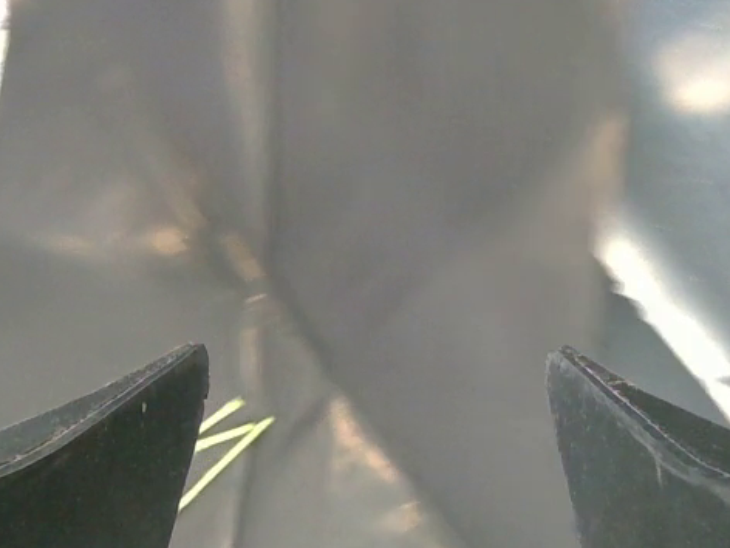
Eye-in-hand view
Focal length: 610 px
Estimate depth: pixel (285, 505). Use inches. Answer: about 18.3 inches
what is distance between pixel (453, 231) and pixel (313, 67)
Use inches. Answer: about 6.5 inches
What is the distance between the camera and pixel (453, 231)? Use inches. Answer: about 17.0 inches
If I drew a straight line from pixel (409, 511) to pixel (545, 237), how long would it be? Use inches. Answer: about 8.7 inches
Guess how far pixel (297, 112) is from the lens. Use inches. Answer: about 18.4 inches
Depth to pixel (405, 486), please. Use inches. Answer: about 17.3 inches
